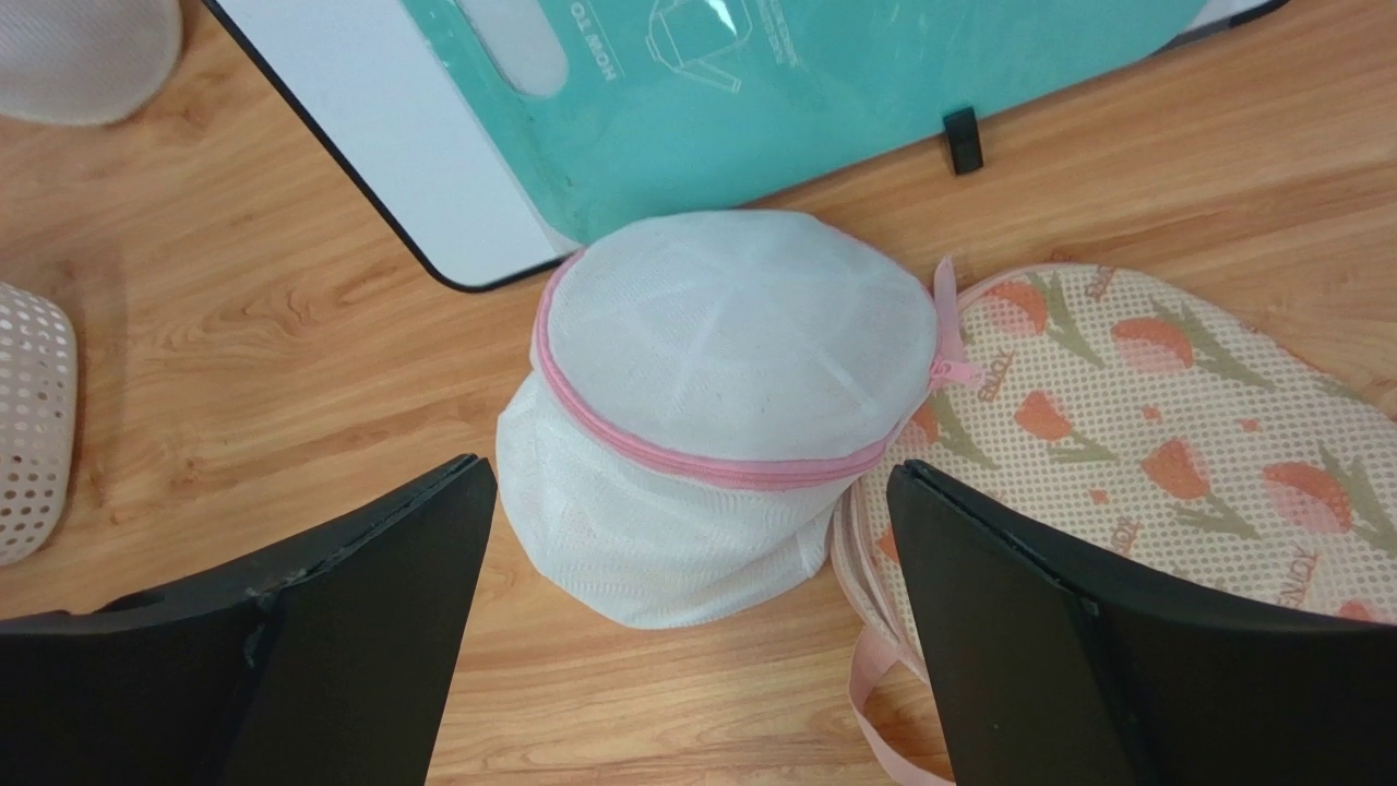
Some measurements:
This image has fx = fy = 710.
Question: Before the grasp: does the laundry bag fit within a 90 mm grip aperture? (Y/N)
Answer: N

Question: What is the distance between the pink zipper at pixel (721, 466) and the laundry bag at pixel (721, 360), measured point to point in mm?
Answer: 39

